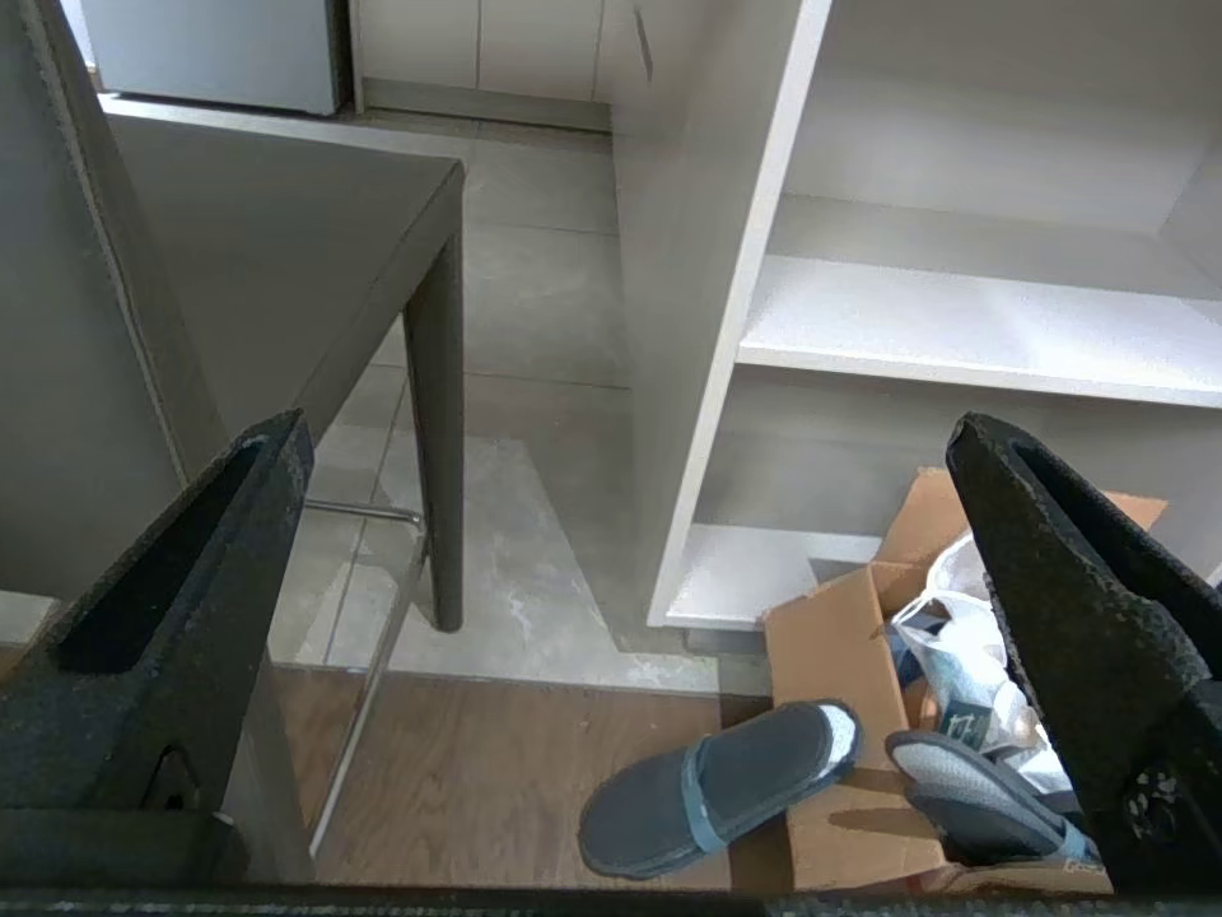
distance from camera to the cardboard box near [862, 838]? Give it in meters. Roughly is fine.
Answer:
Approx. 0.61 meters
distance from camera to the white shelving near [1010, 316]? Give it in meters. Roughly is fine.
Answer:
Approx. 0.71 meters
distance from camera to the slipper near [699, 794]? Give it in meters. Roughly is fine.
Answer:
Approx. 0.70 meters
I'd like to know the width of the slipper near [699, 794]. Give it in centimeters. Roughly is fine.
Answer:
Approx. 9 centimeters
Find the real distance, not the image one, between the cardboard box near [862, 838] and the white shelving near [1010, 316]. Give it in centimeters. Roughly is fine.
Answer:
Approx. 45 centimeters
